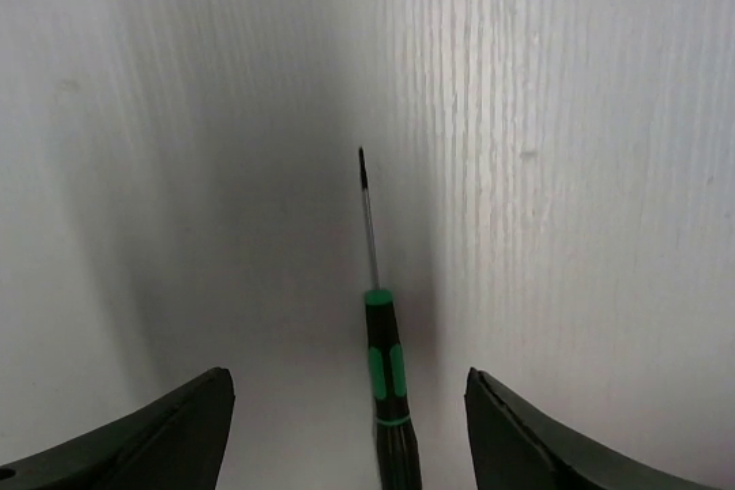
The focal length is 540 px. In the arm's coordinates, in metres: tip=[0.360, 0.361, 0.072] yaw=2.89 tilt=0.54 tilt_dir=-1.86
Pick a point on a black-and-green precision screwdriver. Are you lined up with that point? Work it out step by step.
Black-and-green precision screwdriver: at (395, 434)
Where the gripper would land: (351, 317)
Error right in the image ≈ 0.017 m
Error up in the image ≈ -0.045 m
Image right, in the arm's axes = (cos(yaw), sin(yaw)) = (cos(2.89), sin(2.89)) = (-0.969, 0.249)
Image up, in the arm's axes = (-sin(yaw), cos(yaw)) = (-0.249, -0.969)
Move = error right × image right + error up × image up = 0.017 × (-0.969, 0.249) + (-0.045) × (-0.249, -0.969) = (-0.005, 0.048) m
Target = tip + move = (0.360, 0.361) + (-0.005, 0.048) = (0.355, 0.409) m
Length of the move = √((-0.005)² + 0.048²) = 0.048 m
Lined up (within 0.02 m)? 0.048 ≥ 0.02, so no
